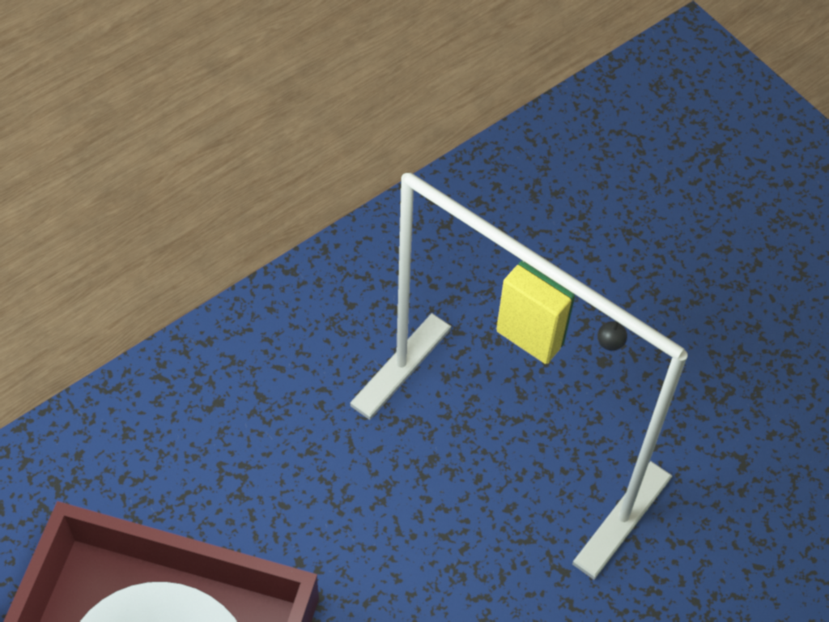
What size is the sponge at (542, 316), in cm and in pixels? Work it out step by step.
Actual span: about 7.8 cm
Edge pixels: (503, 290), (566, 333)
Span in the image = sqrt((566 - 503)^2 + (333 - 290)^2) = 76 px
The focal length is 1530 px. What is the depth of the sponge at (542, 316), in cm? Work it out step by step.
Distance = focal length * actual span / span in the image = 1530 * 7.8 / 76 = 157.0 cm
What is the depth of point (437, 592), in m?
1.72
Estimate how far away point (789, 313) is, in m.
1.92
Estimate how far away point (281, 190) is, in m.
2.81
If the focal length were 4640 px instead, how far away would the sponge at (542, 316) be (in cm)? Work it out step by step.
Distance = focal length * actual span / span in the image = 4640 * 7.8 / 76 = 476.2 cm
